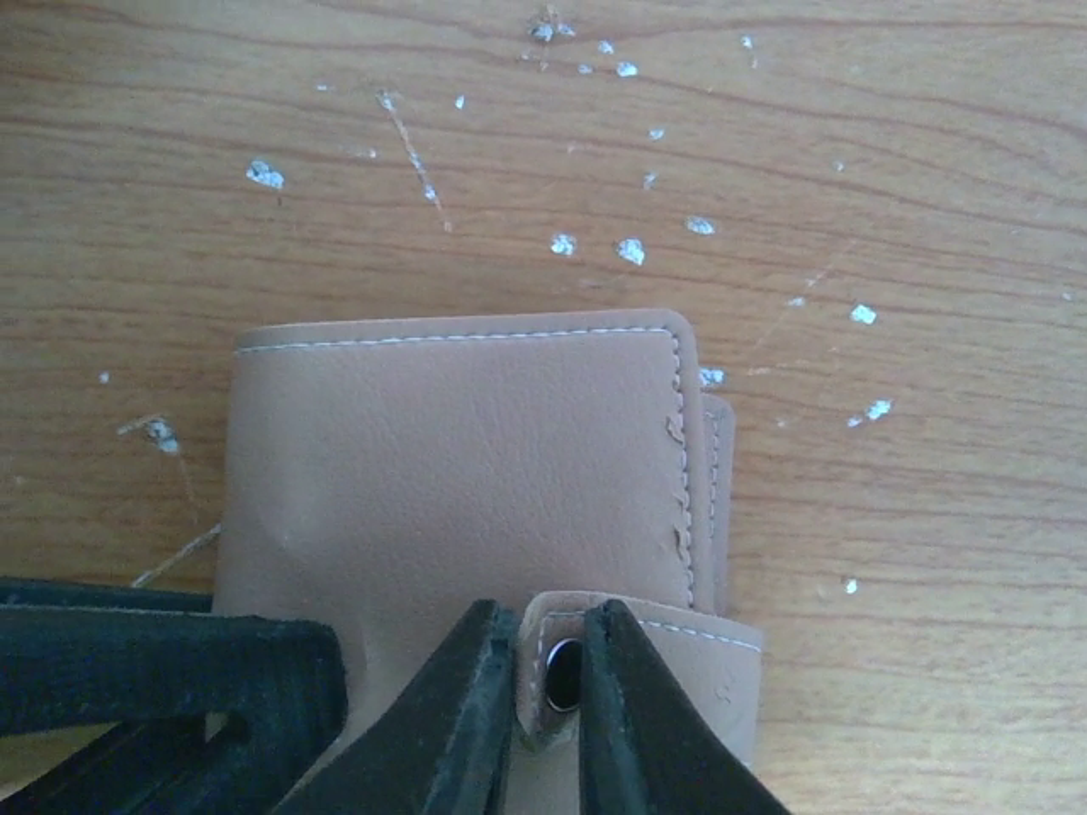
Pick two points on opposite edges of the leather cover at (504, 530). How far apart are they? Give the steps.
Physical size ~ 8.0 cm
Endpoints: (220, 541), (726, 522)
Size in pixels = sqrt((726 - 220)**2 + (541 - 522)**2) = 506 px
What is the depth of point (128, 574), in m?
0.105
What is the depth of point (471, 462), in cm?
9.5
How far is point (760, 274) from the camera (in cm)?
12.1
